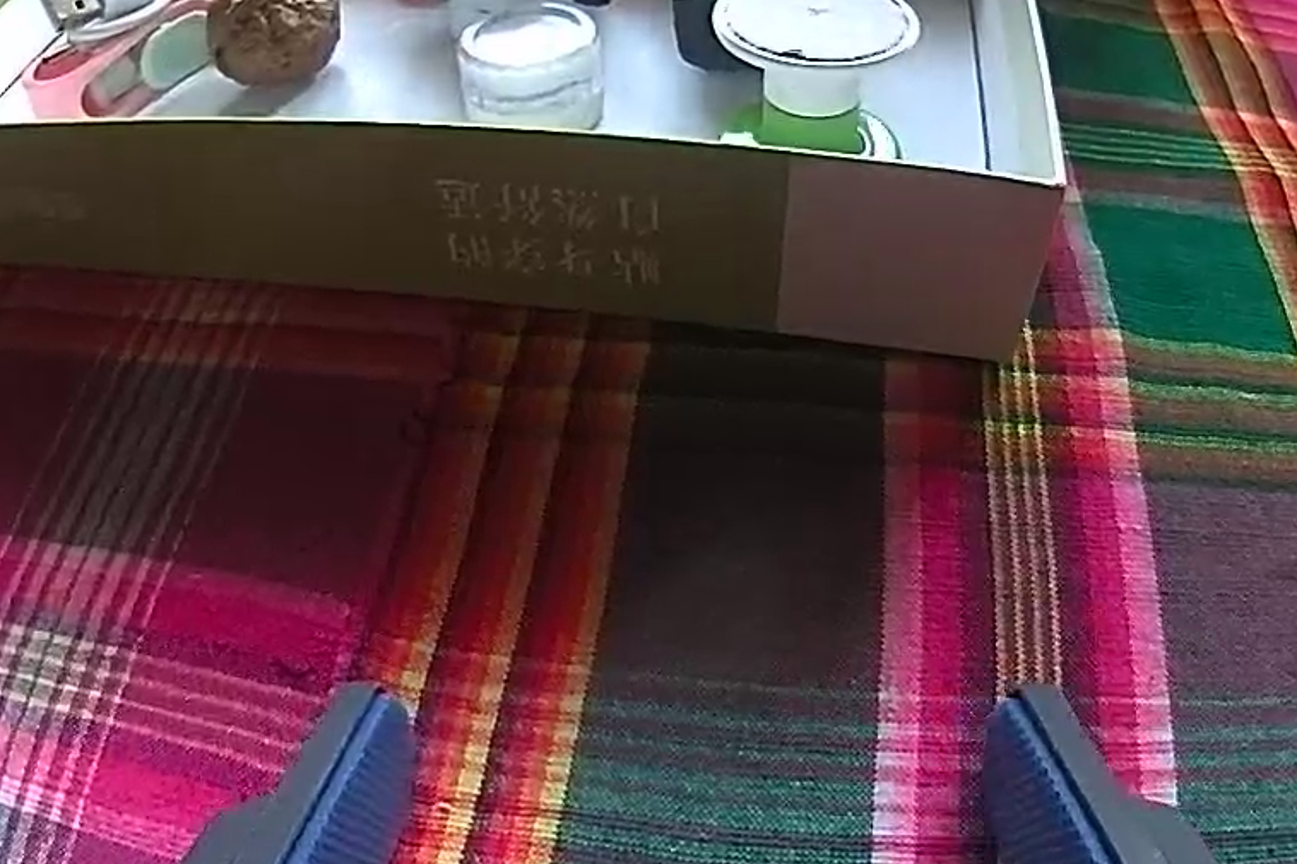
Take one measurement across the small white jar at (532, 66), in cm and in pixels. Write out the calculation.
Real size ≈ 2.7 cm
Edge pixels: (457, 66), (603, 66)
Size in the image = 603 - 457 = 146 px
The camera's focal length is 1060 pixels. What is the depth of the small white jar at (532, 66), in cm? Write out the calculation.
Distance from the camera = focal length * real size / size in the image = 1060 * 2.7 / 146 = 19.6 cm
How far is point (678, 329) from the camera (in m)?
0.164
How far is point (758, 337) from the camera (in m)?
0.162
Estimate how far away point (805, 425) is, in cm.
15.2
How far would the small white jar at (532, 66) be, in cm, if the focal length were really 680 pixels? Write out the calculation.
Distance from the camera = focal length * real size / size in the image = 680 * 2.7 / 146 = 12.6 cm
